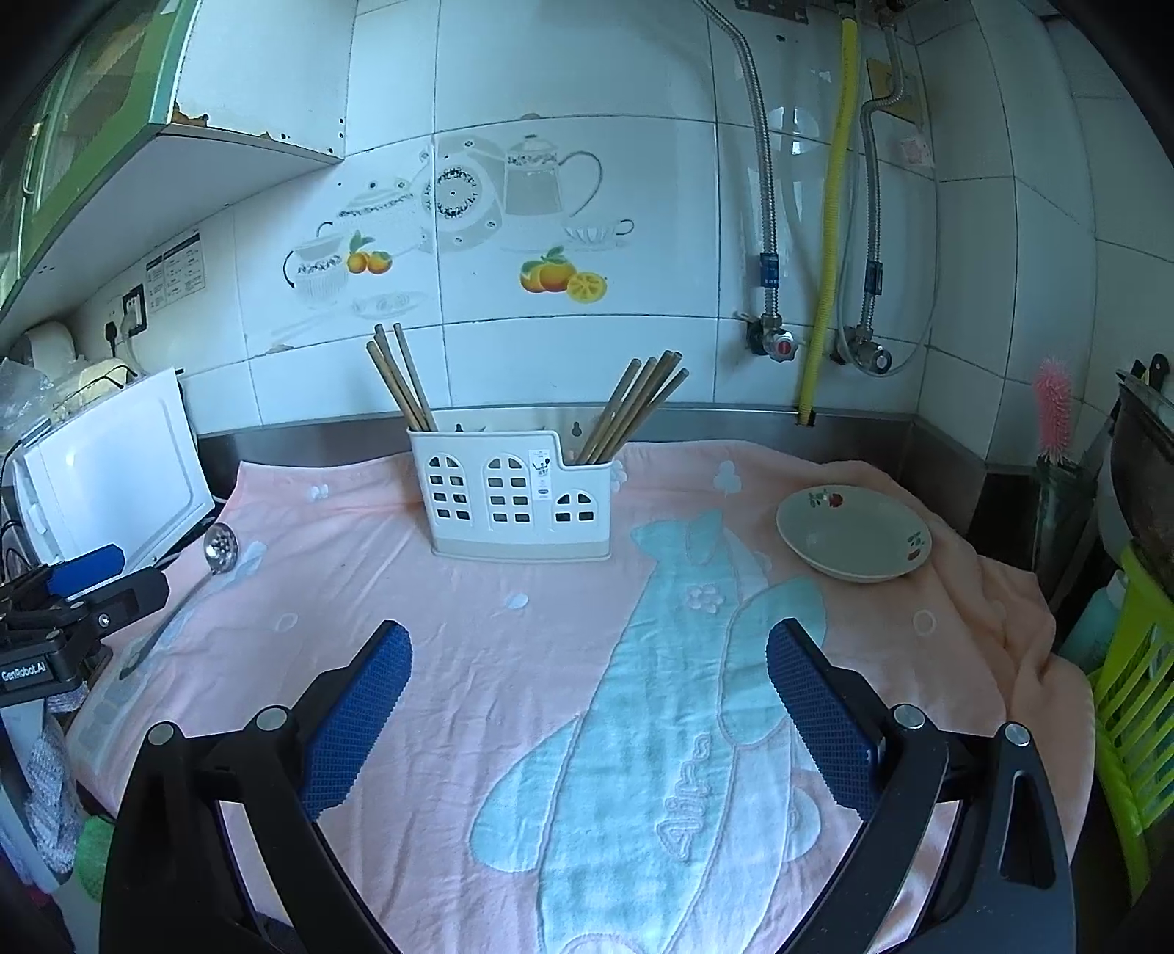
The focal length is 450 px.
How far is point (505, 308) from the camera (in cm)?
49.0
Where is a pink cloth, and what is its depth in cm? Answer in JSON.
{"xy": [511, 647], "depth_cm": 35.3}
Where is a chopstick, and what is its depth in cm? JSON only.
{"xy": [613, 398], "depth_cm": 35.0}
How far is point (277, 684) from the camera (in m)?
0.295
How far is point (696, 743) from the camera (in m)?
0.268
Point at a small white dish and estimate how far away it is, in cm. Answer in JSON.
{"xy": [858, 534], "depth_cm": 45.2}
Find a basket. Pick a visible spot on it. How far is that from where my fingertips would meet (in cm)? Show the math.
Where the fingertips would meet: at (589, 623), depth ≈ 12.9 cm
Basket: at (499, 488), depth ≈ 41.7 cm
Forward = object depth - fingertip depth = 41.7 - 12.9 = 28.8 cm
Right of the fingertips ≈ -8.2 cm
Down from the fingertips ≈ -4.7 cm
Distance = √(forward² + right² + down²) = √(28.8² + (-8.2)² + (-4.7)²) = 30.3 cm
